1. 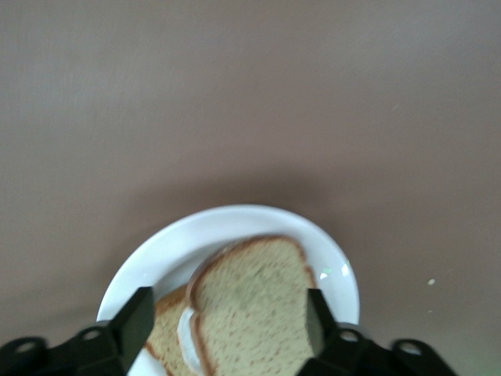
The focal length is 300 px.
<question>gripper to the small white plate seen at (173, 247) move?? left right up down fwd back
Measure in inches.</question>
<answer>2.0 left, 0.2 up, 2.9 forward</answer>
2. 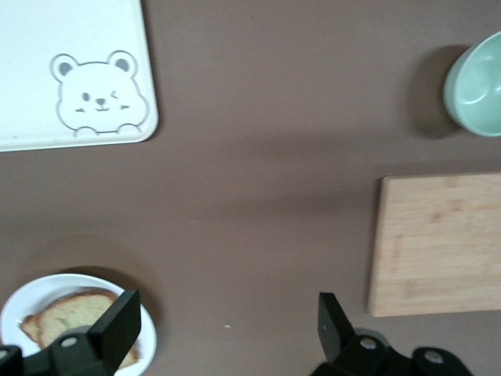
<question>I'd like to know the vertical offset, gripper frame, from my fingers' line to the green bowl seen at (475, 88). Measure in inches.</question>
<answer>6.5 up</answer>
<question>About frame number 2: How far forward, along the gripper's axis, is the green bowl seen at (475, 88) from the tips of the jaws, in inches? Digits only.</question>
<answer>9.8</answer>
